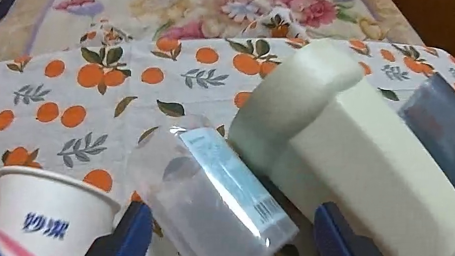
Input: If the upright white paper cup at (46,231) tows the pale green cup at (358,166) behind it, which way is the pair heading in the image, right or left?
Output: Left
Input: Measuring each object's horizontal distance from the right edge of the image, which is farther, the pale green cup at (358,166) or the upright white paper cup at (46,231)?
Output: The upright white paper cup
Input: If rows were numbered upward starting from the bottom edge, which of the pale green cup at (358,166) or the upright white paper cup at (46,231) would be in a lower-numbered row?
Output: The upright white paper cup
